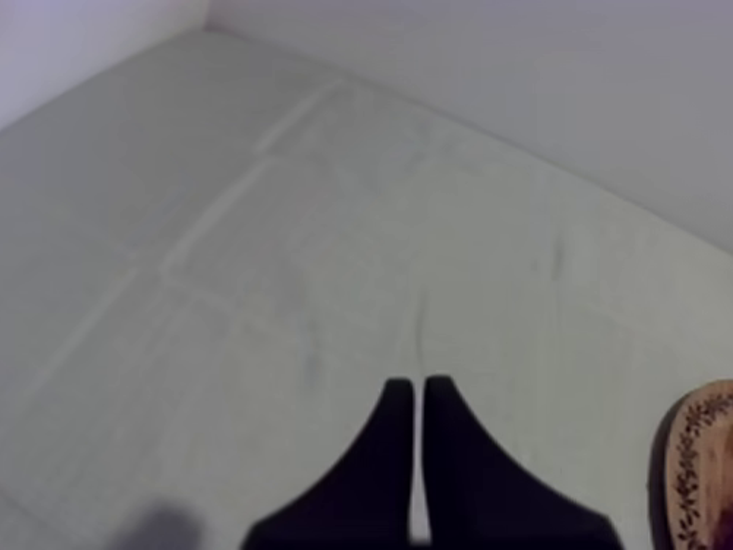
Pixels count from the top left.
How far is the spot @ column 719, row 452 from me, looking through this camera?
34.7 centimetres
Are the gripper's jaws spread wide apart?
No, they're nearly closed.
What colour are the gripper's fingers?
Black
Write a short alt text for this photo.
Gripper over a mostly bare, pale surface
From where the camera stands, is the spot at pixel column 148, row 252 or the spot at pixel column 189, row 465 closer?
the spot at pixel column 189, row 465
